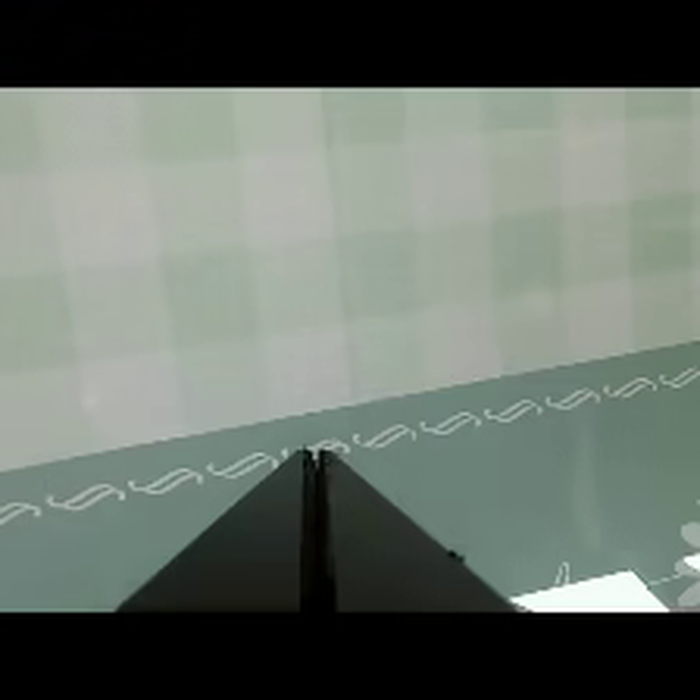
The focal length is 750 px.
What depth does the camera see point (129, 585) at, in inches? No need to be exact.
13 inches
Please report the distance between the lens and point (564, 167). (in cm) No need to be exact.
37 centimetres
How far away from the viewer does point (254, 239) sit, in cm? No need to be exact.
33 centimetres
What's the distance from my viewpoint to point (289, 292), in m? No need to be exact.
0.34 metres
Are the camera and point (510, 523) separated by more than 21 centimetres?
yes
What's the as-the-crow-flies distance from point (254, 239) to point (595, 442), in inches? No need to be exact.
8 inches
